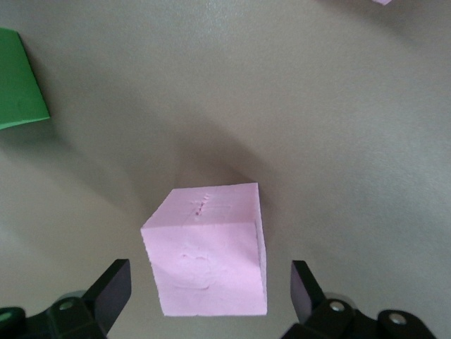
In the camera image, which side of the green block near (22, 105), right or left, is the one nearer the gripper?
Right

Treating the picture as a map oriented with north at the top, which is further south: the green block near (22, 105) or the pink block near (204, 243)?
The pink block

